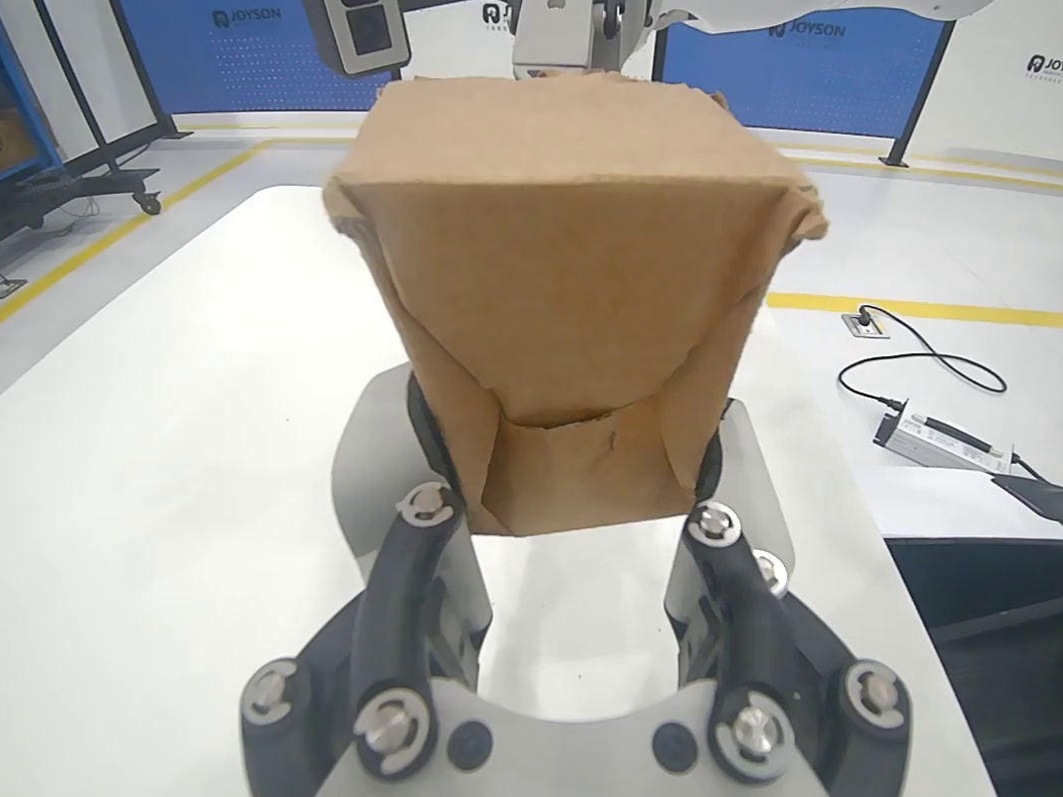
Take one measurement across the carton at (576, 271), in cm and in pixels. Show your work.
Physical span ≈ 9.8 cm
Endpoints: (570, 73), (586, 528)
Span in the image = √((586 - 570)² + (528 - 73)²) = 455 px
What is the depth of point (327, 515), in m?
0.265
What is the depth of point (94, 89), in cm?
225.0
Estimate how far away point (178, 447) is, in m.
0.291
